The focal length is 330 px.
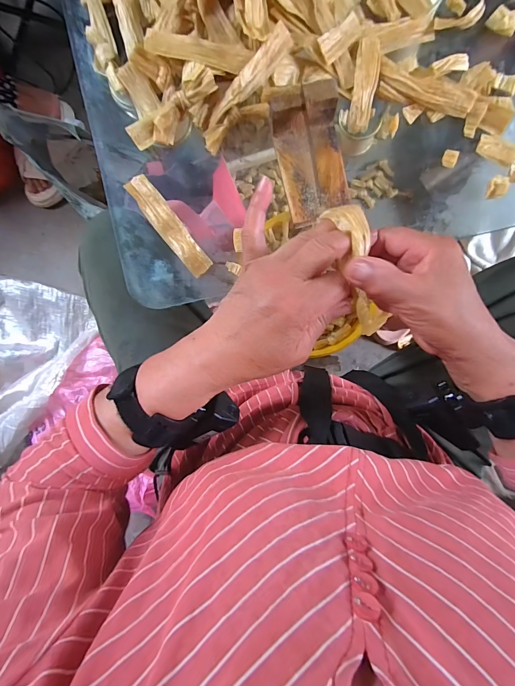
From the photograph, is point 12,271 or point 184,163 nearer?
point 184,163

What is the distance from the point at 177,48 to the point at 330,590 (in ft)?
1.523

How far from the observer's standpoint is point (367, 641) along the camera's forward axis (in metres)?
0.142

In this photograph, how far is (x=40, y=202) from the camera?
827 millimetres

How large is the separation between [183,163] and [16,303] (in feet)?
1.929

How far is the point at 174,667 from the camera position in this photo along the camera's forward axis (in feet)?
0.460

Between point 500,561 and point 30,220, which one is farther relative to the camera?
point 30,220

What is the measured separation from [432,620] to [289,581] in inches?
2.54

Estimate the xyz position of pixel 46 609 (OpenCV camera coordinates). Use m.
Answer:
(-0.114, 0.144, 0.181)

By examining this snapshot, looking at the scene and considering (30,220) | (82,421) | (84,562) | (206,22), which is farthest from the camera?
(30,220)

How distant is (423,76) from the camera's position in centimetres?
33.2

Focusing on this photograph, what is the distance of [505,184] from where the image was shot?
32.9cm

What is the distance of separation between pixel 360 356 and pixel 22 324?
2.803 ft

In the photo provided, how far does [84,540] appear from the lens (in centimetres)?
22.9

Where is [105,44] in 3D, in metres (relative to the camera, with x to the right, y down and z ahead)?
(-0.159, -0.313, 0.349)

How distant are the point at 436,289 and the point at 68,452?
0.291 meters

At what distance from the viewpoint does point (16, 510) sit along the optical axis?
9.28 inches

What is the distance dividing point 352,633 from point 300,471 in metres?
0.108

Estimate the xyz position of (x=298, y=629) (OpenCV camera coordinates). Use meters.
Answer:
(0.018, 0.124, 0.144)

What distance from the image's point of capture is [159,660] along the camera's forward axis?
0.144m

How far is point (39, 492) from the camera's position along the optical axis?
24.4 cm

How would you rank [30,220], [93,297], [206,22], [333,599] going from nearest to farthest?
1. [333,599]
2. [206,22]
3. [93,297]
4. [30,220]

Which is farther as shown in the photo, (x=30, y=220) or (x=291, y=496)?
(x=30, y=220)
